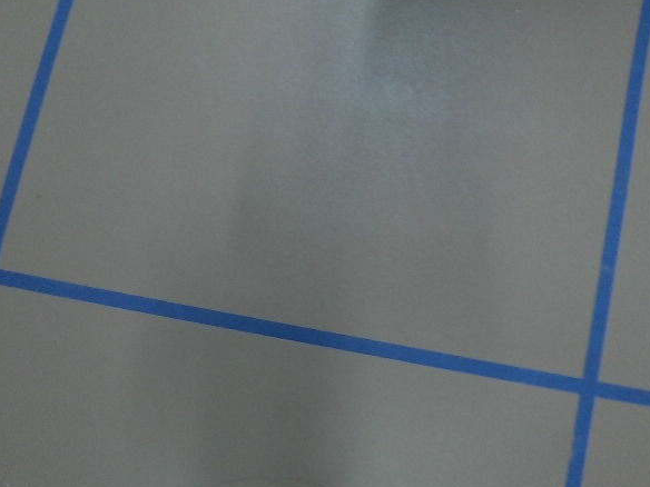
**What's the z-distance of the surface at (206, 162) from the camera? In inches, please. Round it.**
14

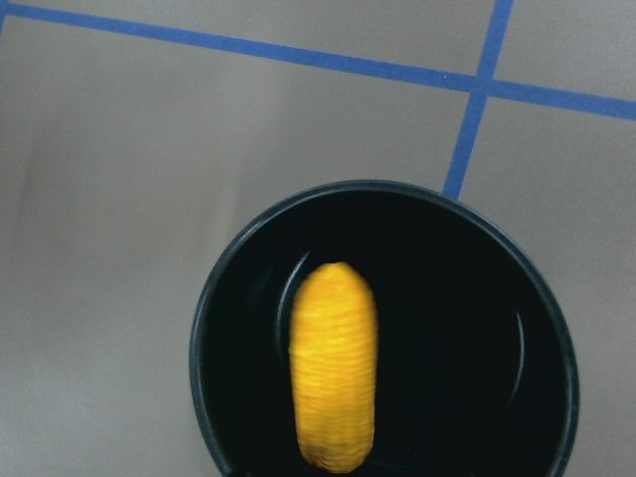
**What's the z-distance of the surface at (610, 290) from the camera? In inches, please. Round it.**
10

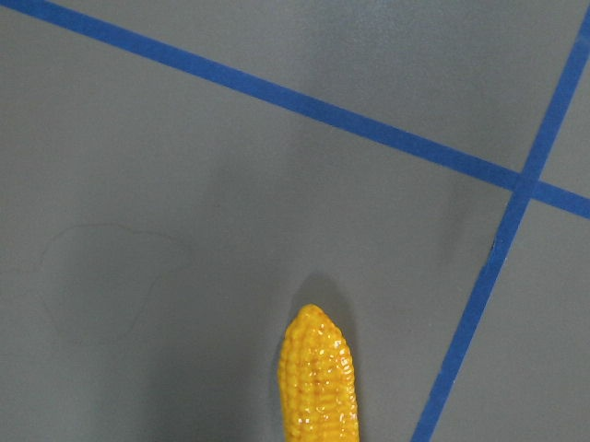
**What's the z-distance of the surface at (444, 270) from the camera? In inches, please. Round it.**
9

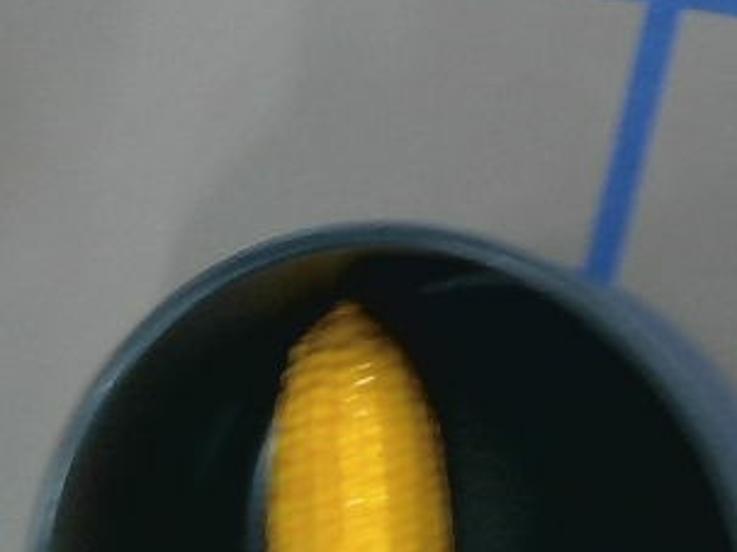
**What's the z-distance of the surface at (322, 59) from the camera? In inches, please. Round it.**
14

